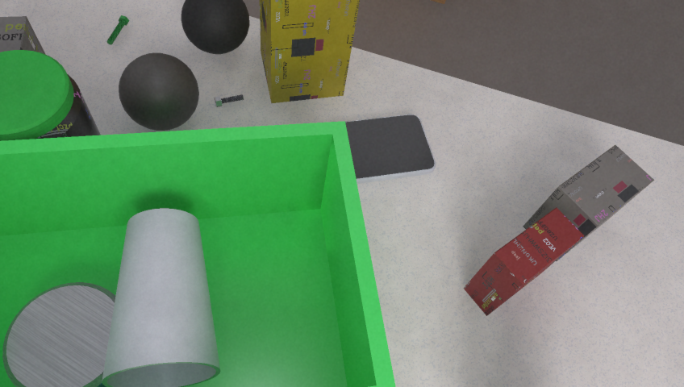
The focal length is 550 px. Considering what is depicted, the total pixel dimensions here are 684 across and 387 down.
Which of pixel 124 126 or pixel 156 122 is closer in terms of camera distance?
pixel 156 122

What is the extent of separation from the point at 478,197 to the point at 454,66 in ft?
4.654

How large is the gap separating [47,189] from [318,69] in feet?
0.848

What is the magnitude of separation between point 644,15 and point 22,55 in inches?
89.18

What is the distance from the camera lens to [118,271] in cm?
45.4

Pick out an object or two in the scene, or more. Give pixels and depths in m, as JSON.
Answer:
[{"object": "ball", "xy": [158, 91], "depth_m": 0.475}, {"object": "box", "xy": [522, 260], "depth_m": 0.413}, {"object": "bolt", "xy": [227, 99], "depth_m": 0.547}]

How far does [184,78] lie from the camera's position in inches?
19.25

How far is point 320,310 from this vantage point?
1.495 ft

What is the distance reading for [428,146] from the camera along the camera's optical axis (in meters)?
0.545

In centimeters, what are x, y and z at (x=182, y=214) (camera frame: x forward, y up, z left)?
(40.8, -1.5, 11.8)

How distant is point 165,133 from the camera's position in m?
0.386

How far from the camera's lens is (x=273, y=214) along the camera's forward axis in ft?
1.623

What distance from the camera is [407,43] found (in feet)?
6.191

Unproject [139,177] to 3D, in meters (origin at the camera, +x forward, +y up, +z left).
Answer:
(0.413, 0.012, 0.152)

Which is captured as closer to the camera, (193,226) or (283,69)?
(193,226)

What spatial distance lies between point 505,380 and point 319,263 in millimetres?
180

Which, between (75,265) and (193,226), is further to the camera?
(75,265)

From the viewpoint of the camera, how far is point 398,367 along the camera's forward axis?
1.453 ft
